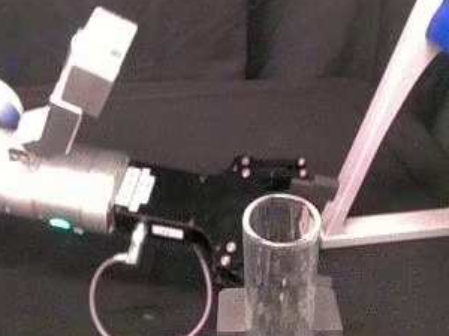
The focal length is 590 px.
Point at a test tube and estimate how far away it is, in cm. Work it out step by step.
Position in the image: (282, 224)
Opposite edges: (247, 309), (312, 309)
Apparent span = 312 - 247 = 65 px
Real span ≈ 1.5 cm
Depth = focal length × real span / apparent span = 590 × 1.5 / 65 = 13.6 cm
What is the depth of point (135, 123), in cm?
73.1
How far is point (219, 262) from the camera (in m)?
0.371
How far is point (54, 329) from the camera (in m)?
0.442
